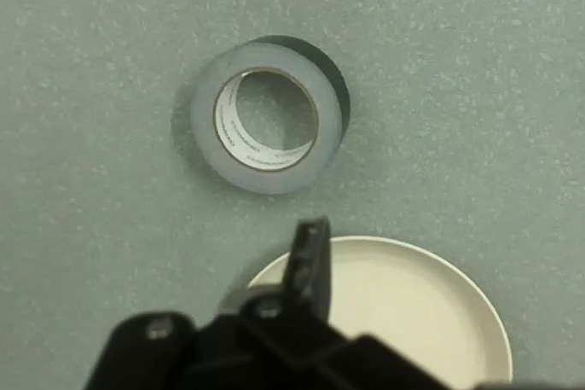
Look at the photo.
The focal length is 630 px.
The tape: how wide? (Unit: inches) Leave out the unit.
5.0
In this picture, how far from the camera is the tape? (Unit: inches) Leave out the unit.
19.2
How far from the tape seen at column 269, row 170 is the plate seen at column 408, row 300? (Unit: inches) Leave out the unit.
7.0
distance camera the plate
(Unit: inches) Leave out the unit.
21.9
